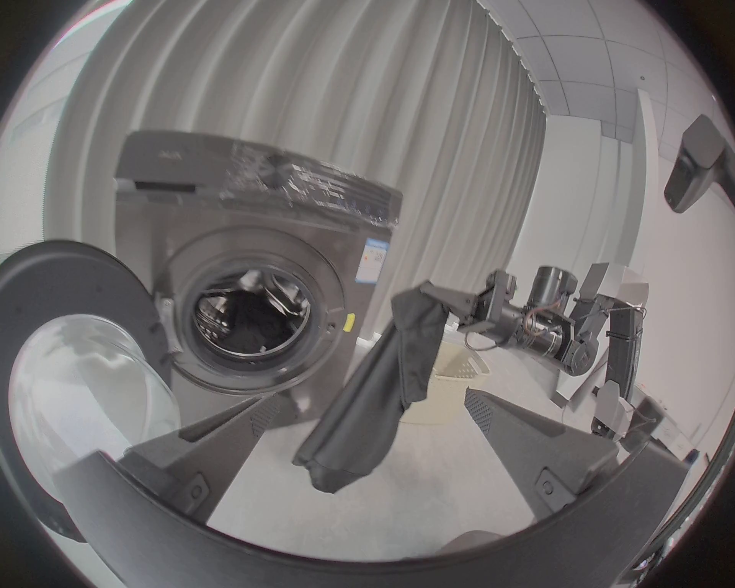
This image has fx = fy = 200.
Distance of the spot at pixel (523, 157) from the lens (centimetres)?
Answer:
I'd say 135.3cm.
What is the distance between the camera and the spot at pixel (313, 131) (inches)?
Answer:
That's 24.1in.
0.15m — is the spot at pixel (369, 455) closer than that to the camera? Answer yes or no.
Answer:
No
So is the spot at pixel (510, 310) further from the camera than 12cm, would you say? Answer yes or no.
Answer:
Yes
